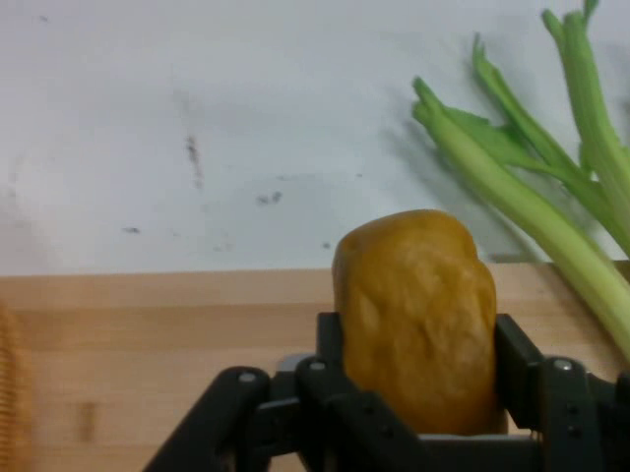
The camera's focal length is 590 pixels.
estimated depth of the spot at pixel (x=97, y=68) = 40.9 centimeters
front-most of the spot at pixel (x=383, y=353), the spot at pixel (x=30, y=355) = The spot at pixel (x=383, y=353)
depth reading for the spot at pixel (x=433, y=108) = 34.3 centimeters
